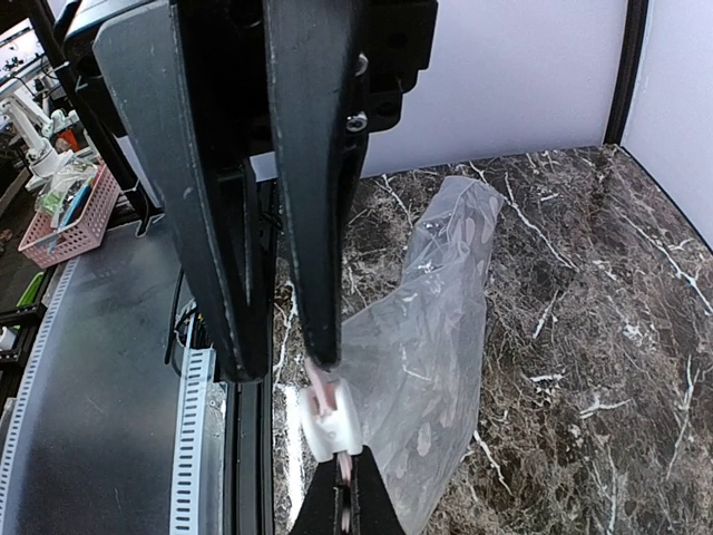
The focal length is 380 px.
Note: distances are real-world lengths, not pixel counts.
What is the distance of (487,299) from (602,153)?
448mm

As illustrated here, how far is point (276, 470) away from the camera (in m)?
0.37

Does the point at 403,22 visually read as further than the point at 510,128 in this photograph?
No

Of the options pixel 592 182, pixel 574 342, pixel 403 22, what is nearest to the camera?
pixel 403 22

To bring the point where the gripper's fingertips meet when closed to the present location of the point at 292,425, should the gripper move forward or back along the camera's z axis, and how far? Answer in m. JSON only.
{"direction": "forward", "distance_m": 0.308}

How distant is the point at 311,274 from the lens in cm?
6.4

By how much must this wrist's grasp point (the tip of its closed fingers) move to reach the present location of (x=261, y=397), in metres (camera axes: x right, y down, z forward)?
(-0.102, 0.103, 0.341)

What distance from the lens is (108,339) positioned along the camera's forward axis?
52.5 cm

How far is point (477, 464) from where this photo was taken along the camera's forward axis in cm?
33.8

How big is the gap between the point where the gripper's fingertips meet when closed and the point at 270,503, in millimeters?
328

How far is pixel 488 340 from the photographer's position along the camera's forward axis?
42.6cm

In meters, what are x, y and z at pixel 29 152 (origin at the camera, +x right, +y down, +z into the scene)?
(-0.998, -0.366, 0.876)

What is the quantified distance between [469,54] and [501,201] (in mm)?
258

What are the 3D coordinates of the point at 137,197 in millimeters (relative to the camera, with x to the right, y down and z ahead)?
(-415, -140, 674)

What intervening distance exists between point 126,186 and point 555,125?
33.96 inches

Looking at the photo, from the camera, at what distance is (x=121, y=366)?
48.7 centimetres

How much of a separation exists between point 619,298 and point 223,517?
55.5 centimetres

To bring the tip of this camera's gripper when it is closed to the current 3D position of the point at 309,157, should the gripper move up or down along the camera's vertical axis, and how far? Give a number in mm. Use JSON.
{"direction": "up", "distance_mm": 70}

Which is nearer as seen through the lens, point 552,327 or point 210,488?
point 210,488

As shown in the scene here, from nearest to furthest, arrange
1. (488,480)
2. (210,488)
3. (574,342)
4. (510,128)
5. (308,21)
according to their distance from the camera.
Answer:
(308,21)
(488,480)
(210,488)
(574,342)
(510,128)

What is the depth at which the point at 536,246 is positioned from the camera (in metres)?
0.50

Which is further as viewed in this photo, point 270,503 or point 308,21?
point 270,503

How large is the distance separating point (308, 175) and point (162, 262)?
2.088 ft

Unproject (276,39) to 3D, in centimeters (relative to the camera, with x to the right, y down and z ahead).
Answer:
(-1.2, -4.0, 5.8)

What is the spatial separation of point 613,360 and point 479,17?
21.52 inches

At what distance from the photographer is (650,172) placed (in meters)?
0.58

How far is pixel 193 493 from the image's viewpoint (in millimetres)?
356
